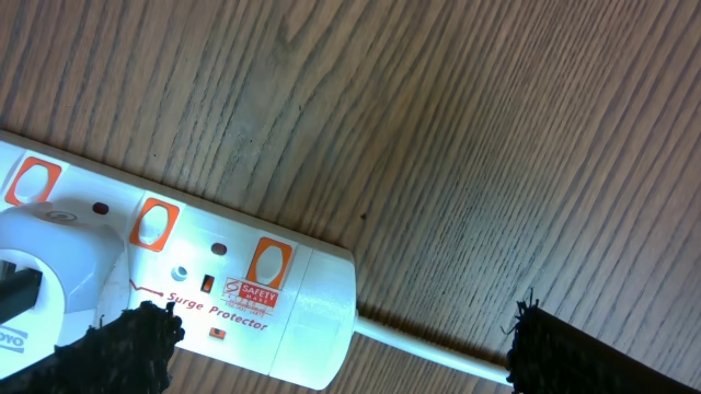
How far from the camera would you say pixel x=41, y=138 is?
a) 29.7 centimeters
b) 17.4 centimeters
b
Please report the distance between the lens and pixel x=185, y=366.
a) 85.8 centimeters
b) 40.7 centimeters
c) 19.3 centimeters
d) 180.9 centimeters
c
Where along the depth axis is pixel x=244, y=143, counting from the camera?
a) 27.3 centimeters
b) 17.7 centimeters
b
If you measured straight from pixel x=365, y=92 to pixel x=665, y=42 with a ruler, what would you get?
a) 161.2 centimeters
b) 33.4 centimeters
c) 73.3 centimeters
d) 15.2 centimeters
d
